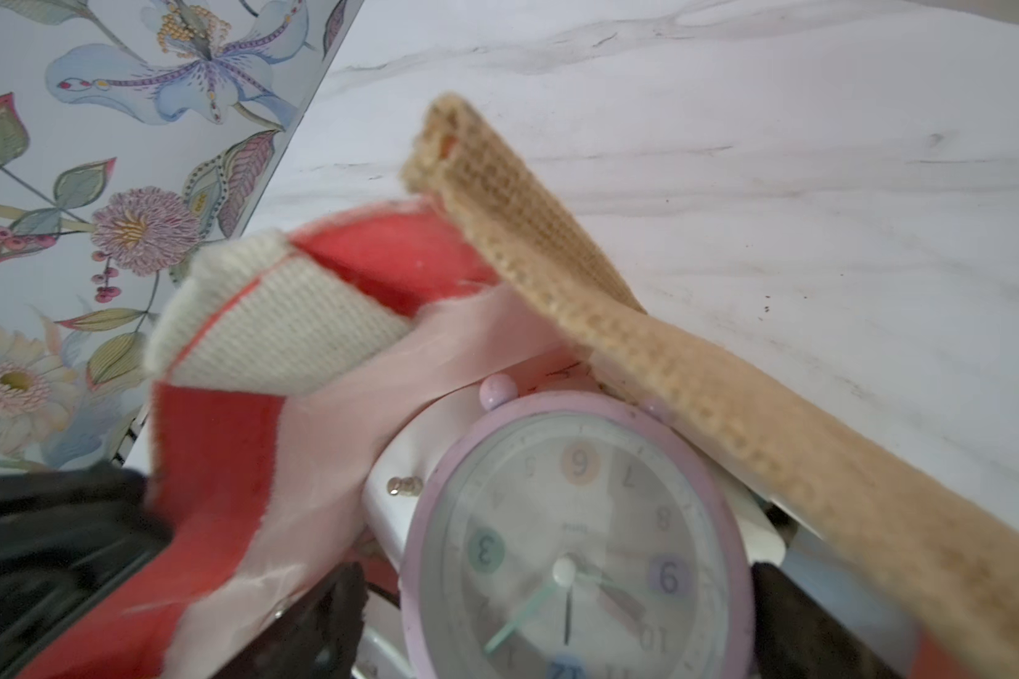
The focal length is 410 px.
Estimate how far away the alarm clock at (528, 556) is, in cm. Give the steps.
Real size: about 7.5 cm
Opposite edges: (400, 558), (745, 555)
Size in pixels = sqrt((745 - 400)^2 + (558 - 555)^2) = 345 px
Distance = focal length * real size / size in pixels = 410 * 7.5 / 345 = 8.9 cm
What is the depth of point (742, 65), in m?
0.288
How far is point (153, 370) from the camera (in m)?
0.071
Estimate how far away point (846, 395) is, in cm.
24.8
